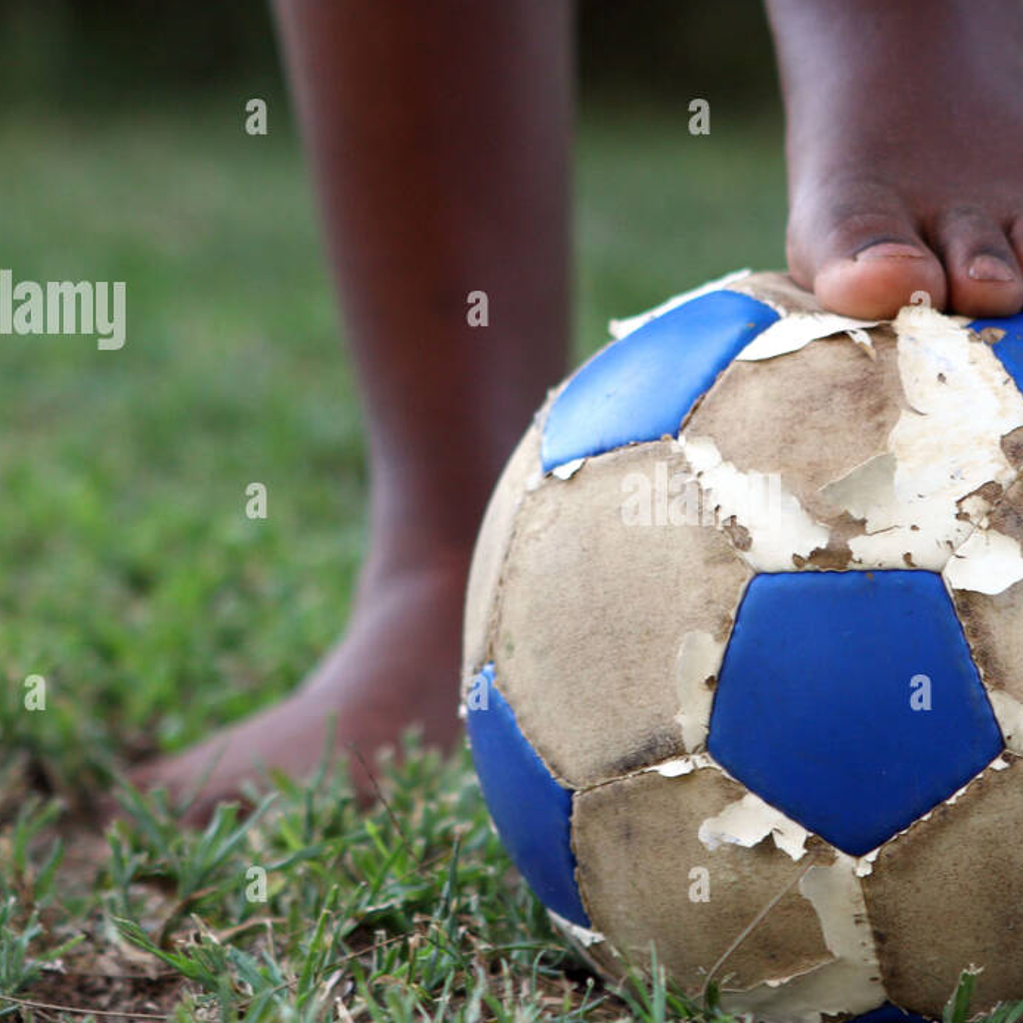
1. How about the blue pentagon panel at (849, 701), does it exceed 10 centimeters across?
No
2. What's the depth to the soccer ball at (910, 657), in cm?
67.0 centimeters
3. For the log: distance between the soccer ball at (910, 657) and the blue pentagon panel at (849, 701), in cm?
1.8 centimeters
